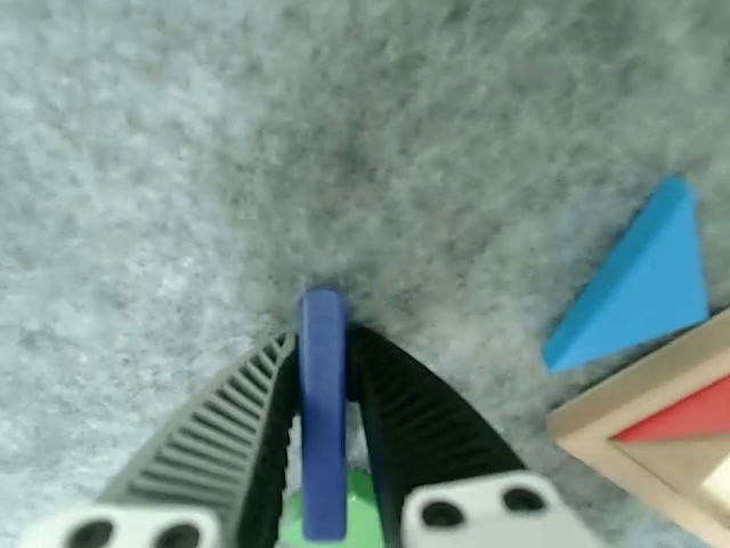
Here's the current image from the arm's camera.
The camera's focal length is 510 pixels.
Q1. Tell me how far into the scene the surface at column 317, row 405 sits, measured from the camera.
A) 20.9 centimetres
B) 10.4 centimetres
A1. B) 10.4 centimetres

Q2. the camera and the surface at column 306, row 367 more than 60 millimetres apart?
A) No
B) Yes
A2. B) Yes

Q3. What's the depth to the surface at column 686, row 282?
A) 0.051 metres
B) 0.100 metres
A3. B) 0.100 metres

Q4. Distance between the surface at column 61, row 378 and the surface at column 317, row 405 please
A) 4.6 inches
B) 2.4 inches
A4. B) 2.4 inches

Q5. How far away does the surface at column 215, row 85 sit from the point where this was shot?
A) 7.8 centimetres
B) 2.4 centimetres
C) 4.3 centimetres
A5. A) 7.8 centimetres

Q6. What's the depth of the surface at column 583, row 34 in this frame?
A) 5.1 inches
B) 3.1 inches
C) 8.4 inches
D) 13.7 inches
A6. B) 3.1 inches

